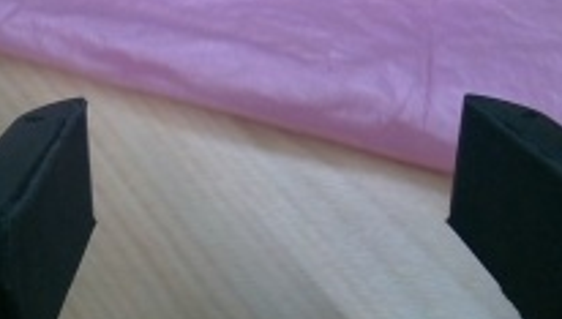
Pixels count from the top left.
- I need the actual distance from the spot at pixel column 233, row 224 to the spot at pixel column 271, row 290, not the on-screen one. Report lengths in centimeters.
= 1.8
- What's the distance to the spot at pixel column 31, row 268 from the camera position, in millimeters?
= 68
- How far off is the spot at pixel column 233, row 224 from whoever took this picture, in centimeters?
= 14.7
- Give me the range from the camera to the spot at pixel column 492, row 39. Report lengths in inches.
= 7.2
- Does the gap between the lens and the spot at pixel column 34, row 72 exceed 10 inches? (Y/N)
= N.
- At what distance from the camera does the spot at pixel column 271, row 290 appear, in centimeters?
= 14.0
